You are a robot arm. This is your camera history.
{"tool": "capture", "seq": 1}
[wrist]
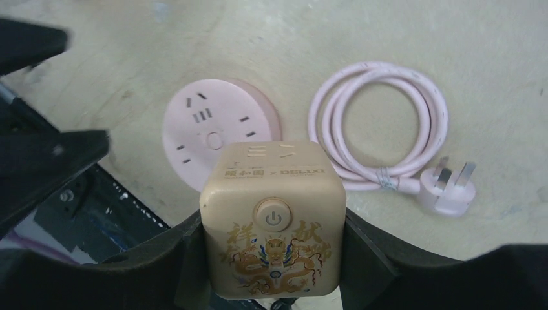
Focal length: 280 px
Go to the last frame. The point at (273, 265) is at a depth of eleven centimetres.
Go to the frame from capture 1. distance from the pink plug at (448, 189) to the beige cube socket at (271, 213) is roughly fifteen centimetres
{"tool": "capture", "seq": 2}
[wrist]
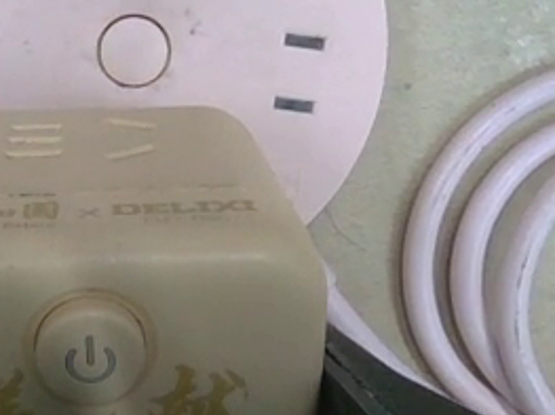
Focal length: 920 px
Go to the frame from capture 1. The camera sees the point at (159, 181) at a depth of twenty-nine centimetres.
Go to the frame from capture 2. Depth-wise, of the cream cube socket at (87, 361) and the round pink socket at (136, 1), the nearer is the cream cube socket.
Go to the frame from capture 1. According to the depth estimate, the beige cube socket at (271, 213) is ten centimetres from the camera.
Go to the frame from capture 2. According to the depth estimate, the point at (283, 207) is twelve centimetres from the camera.
